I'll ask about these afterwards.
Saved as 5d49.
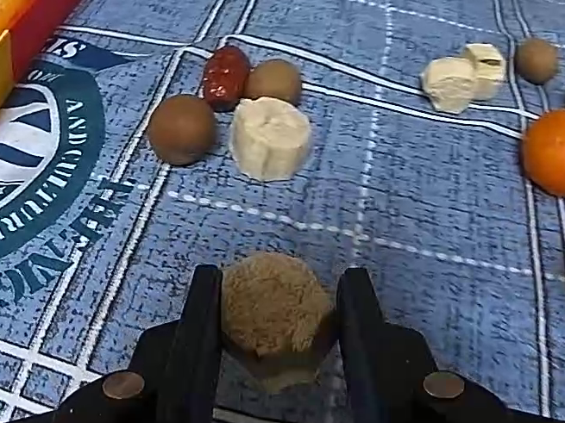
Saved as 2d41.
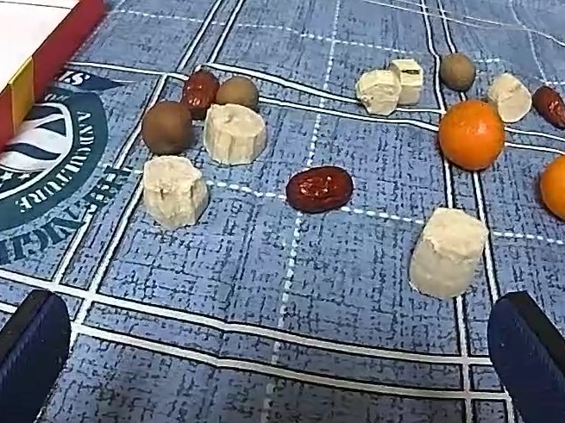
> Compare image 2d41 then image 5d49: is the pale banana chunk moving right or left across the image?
Right.
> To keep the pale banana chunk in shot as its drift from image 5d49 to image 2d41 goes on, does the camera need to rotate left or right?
Left.
